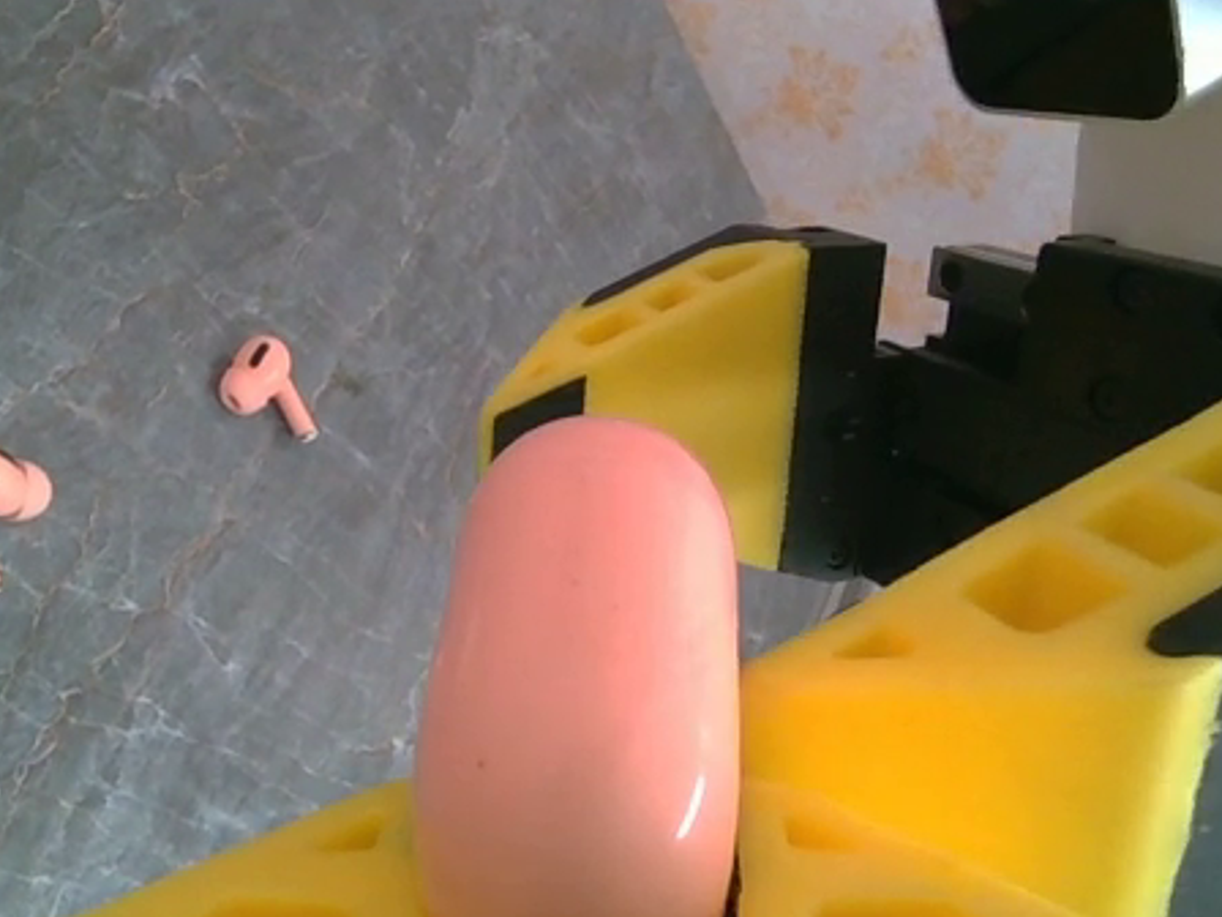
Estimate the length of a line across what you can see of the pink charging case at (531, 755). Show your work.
True size ≈ 1.9 cm
Edges: (415, 755), (737, 755)
Size in the image = 737 − 415 = 322 px
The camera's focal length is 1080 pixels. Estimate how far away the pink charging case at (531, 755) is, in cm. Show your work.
Depth = focal length × true size ÷ size in the image = 1080 × 1.9 ÷ 322 = 6.4 cm
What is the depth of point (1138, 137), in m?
0.155
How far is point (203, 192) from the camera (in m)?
0.307
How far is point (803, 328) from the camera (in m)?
0.177
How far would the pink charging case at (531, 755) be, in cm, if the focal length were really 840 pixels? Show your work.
Depth = focal length × true size ÷ size in the image = 840 × 1.9 ÷ 322 = 5.0 cm
